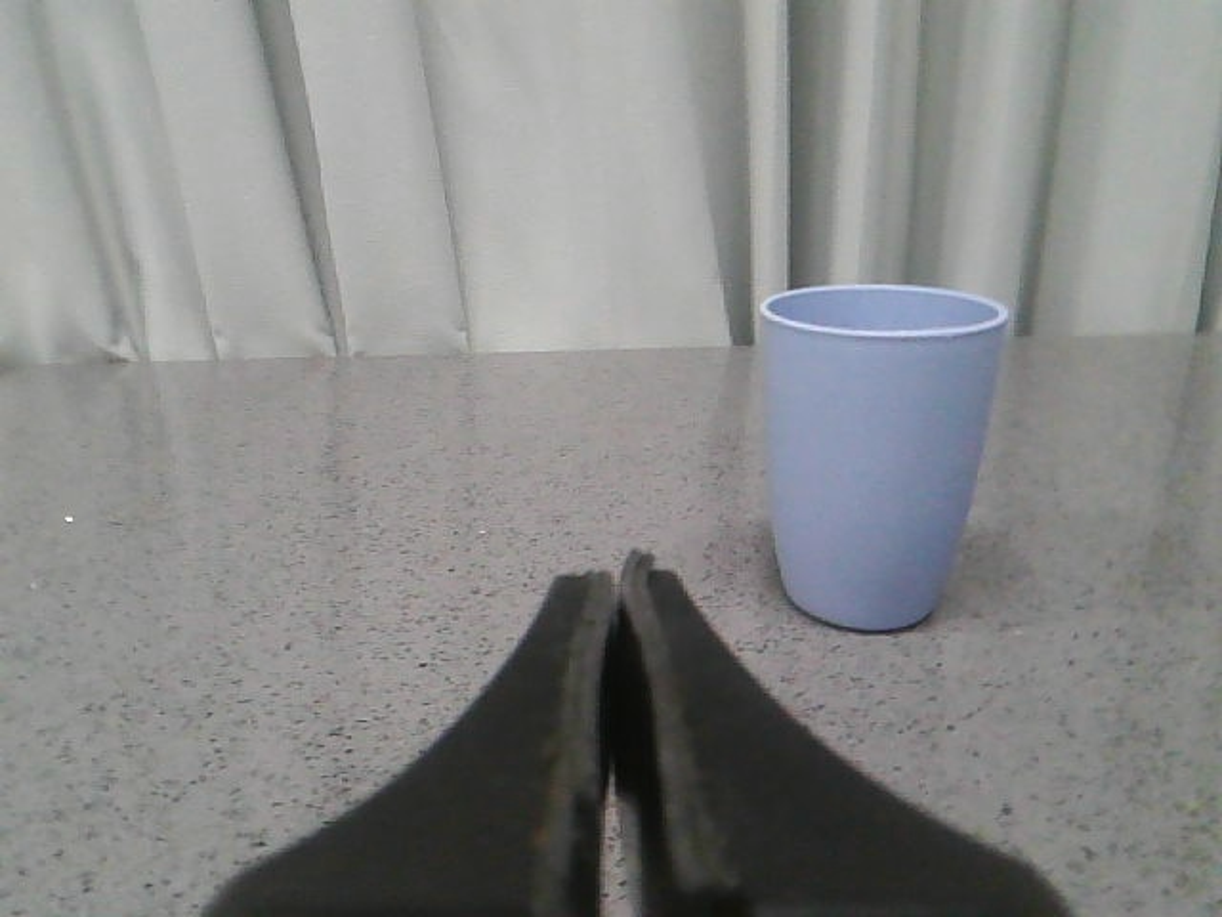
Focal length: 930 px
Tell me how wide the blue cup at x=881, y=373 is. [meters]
0.066 meters
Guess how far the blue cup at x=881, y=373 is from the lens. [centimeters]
27.6 centimeters
